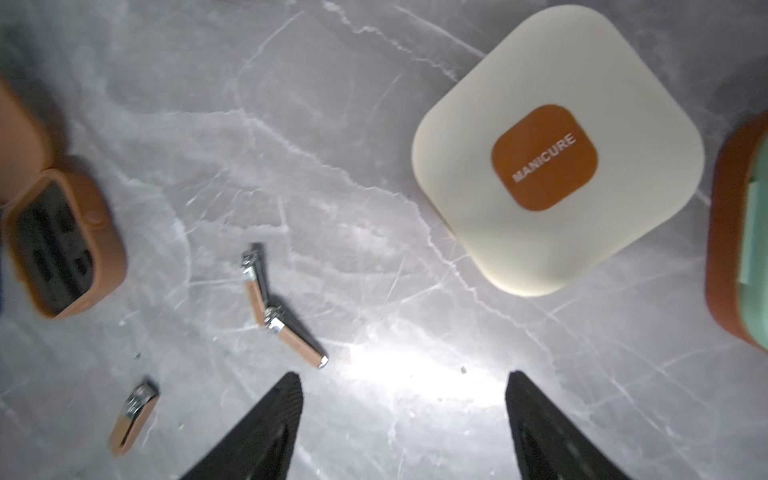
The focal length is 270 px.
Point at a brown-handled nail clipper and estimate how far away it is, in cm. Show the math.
Position in the image: (273, 317)
Endpoints: (242, 261), (305, 360)
Size in pixels = sqrt((305 - 242)^2 + (360 - 261)^2) = 117 px
Actual size: about 8.3 cm
Distance = focal length * actual size / size in pixels = 270 * 8.3 / 117 = 19.2 cm
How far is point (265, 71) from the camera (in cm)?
19.2
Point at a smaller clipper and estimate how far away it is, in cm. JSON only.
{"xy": [140, 404], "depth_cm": 24.4}
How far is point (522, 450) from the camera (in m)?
0.086
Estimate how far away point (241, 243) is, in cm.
20.9
